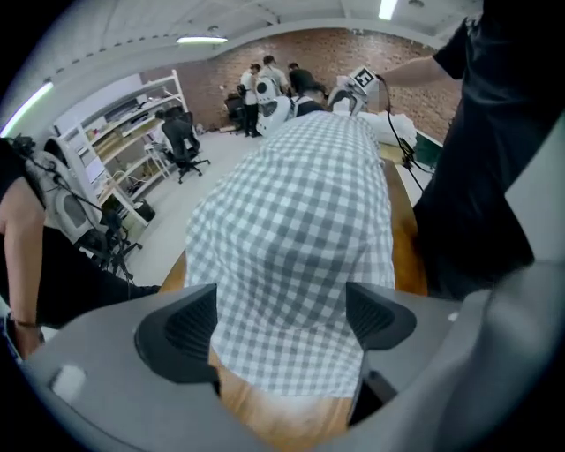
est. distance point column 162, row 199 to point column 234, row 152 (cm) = 140
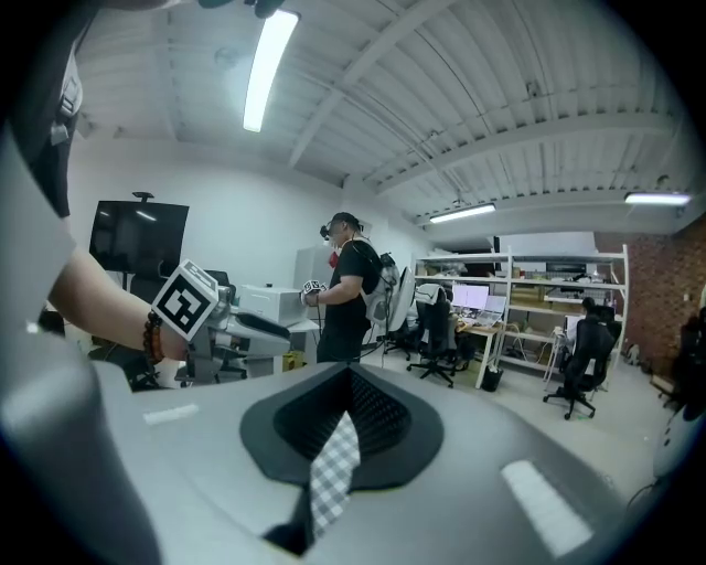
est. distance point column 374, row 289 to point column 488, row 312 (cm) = 177
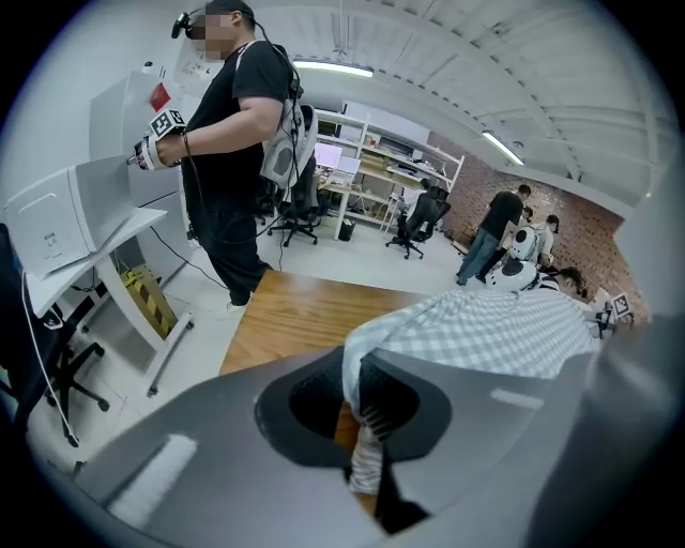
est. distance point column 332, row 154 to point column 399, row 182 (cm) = 116
